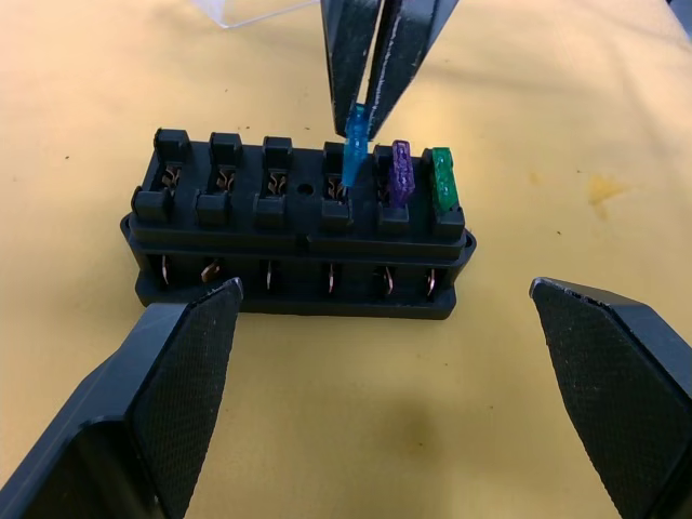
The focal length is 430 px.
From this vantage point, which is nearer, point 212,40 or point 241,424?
point 241,424

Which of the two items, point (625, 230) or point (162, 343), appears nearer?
point (162, 343)

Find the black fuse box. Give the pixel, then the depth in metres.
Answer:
[297, 231], 0.114 metres

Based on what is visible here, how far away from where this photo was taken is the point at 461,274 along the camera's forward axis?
0.146 metres

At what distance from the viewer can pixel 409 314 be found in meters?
0.130

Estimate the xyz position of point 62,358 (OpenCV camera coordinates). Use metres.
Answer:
(-0.080, 0.028, 0.119)

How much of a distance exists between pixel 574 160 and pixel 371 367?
0.130m

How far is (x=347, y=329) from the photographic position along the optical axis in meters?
0.132

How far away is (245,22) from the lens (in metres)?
0.220

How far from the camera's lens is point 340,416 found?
0.117 m

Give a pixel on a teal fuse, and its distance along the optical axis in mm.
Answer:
[356, 151], 114 mm

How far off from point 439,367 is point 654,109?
18.3cm

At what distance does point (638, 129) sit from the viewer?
198 millimetres

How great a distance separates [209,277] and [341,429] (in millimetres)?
56

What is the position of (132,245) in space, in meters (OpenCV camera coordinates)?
(-0.058, -0.003, 0.114)

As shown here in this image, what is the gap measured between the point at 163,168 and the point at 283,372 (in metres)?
0.069

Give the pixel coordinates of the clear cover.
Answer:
(254, 10)

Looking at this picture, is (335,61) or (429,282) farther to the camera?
(429,282)

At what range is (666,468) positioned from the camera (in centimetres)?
6.0

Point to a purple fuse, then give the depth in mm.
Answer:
(400, 174), 115 mm

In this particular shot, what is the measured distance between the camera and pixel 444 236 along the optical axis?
0.378ft

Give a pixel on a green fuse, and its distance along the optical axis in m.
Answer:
[442,178], 0.119 m
